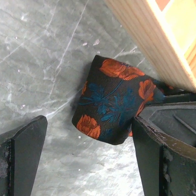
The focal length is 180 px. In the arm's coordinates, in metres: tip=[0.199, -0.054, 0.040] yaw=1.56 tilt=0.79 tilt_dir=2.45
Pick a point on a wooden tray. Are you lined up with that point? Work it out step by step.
Wooden tray: pixel (168, 45)
Spot straight below the gripper: (88, 119)
Error right in the picture ≈ 0.078 m
Error up in the picture ≈ 0.061 m
Picture right, in the arm's axes = (cos(yaw), sin(yaw)) = (cos(1.56), sin(1.56)) = (0.011, 1.000)
Picture up, in the arm's axes = (-sin(yaw), cos(yaw)) = (-1.000, 0.011)
Move = error right × picture right + error up × picture up = 0.078 × (0.011, 1.000) + 0.061 × (-1.000, 0.011) = (-0.060, 0.079) m
Target = tip + move = (0.199, -0.054) + (-0.060, 0.079) = (0.139, 0.025) m
Length of the move = √((-0.060)² + 0.079²) = 0.099 m
Lined up (within 0.02 m)? 0.099 ≥ 0.02, so no
